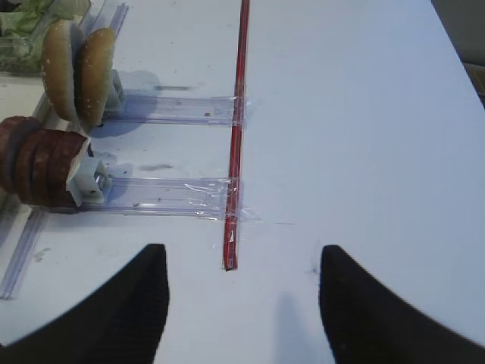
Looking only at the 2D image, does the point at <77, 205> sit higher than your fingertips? Yes.
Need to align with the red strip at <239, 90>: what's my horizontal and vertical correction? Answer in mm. The offset is 3mm to the left and 4mm up.
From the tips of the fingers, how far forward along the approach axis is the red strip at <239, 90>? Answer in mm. The red strip at <239, 90>: 324mm.
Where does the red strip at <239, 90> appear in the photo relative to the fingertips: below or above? The red strip at <239, 90> appears above the fingertips in the photo.
